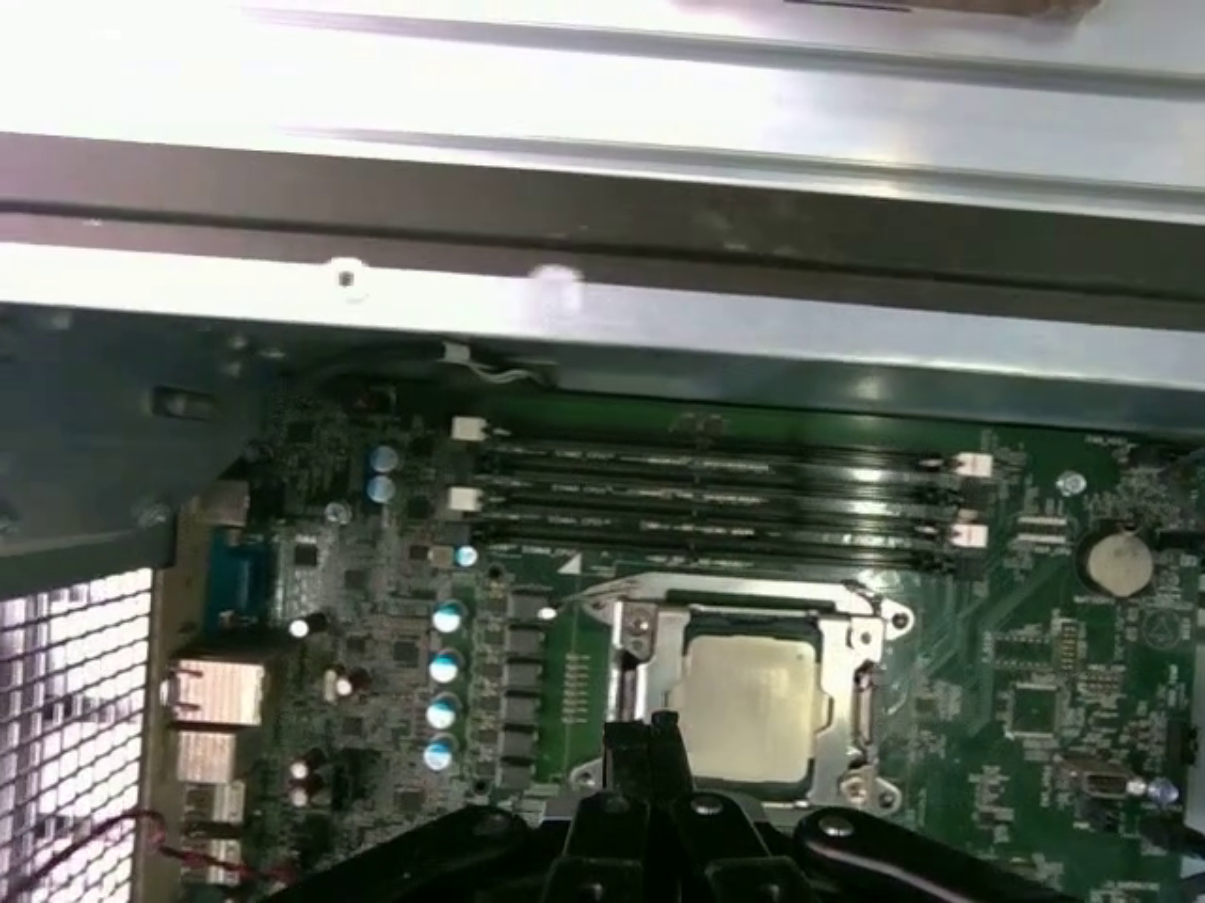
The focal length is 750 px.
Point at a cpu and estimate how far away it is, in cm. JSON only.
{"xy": [752, 689], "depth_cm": 22.2}
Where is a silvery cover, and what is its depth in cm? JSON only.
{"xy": [868, 638], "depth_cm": 22.6}
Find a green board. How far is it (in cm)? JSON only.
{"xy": [1053, 715], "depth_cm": 23.2}
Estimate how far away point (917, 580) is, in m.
0.232
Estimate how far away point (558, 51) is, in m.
0.256
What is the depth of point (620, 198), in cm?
8.1
